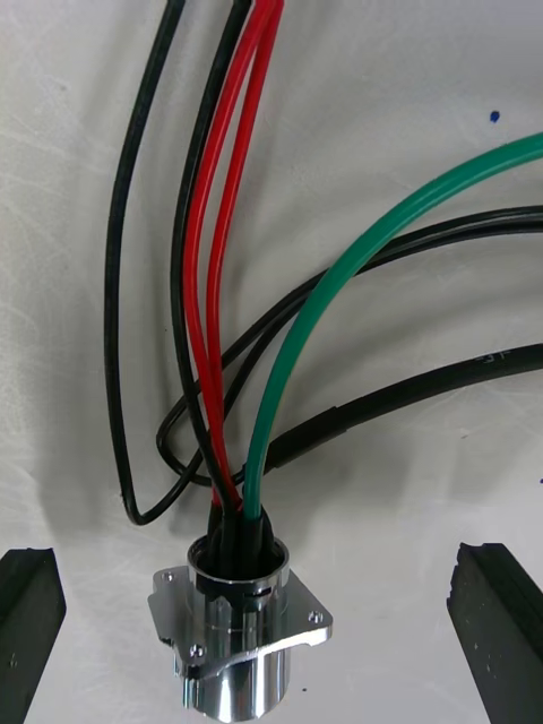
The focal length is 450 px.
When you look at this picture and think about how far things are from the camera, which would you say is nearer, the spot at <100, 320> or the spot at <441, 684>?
spot at <100, 320>
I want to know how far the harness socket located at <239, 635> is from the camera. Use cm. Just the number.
8.1
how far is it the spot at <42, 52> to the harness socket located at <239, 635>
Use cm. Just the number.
10.1
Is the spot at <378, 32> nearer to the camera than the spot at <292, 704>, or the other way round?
spot at <378, 32>
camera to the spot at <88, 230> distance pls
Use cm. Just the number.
7.4
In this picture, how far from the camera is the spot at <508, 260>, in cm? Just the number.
8.2
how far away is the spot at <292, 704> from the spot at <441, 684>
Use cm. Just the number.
5.0
